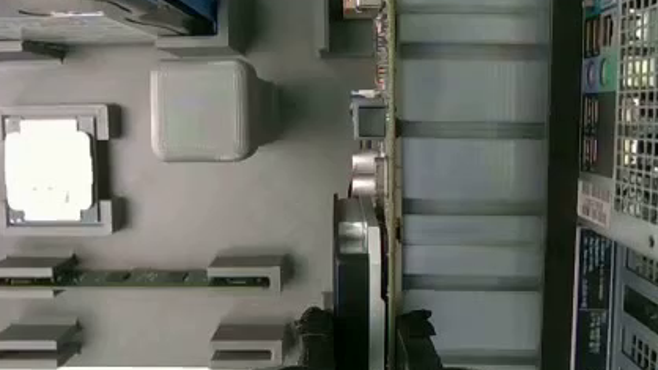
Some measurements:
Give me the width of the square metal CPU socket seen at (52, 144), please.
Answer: About 4.8 centimetres, judging by the image.
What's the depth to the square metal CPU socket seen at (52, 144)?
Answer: The depth is 30.5 centimetres.
